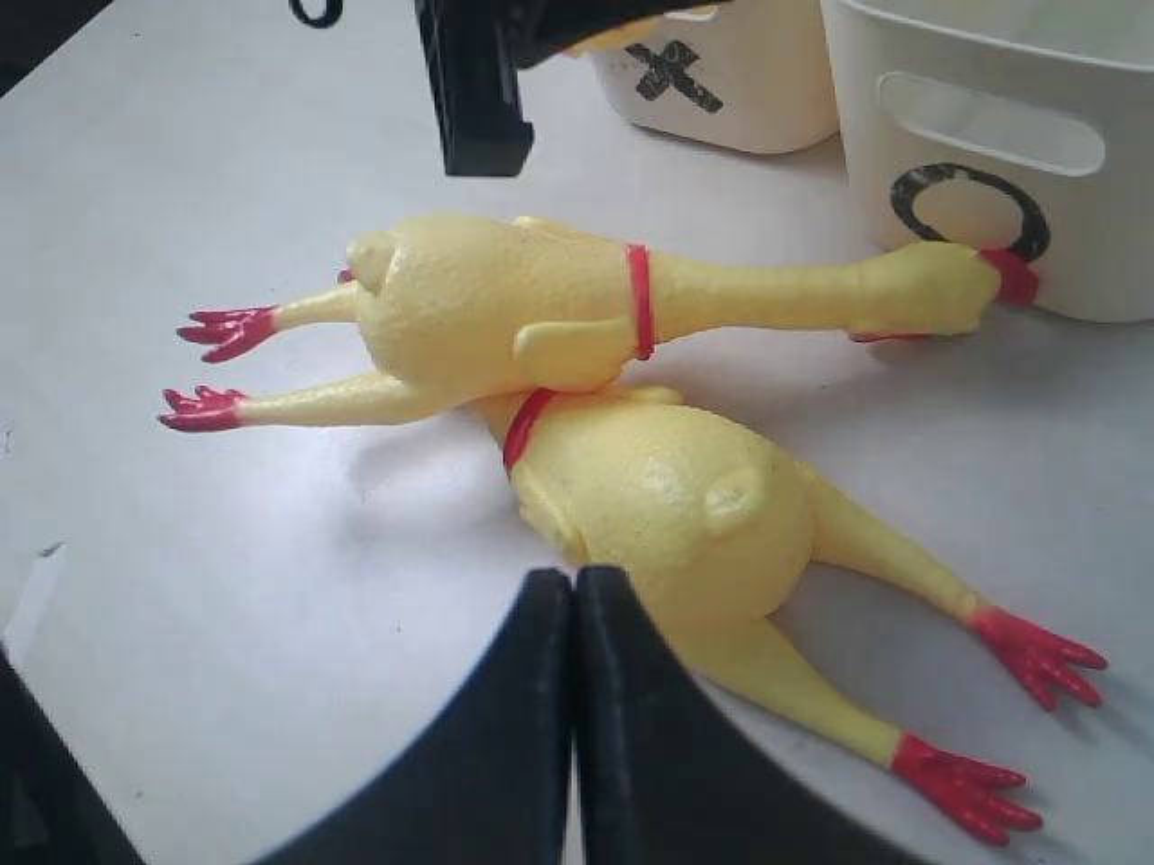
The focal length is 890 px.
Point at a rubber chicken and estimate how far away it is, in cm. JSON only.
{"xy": [639, 482], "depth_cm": 31.6}
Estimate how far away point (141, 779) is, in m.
0.40
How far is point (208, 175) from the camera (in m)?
0.63
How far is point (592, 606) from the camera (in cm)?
10.3
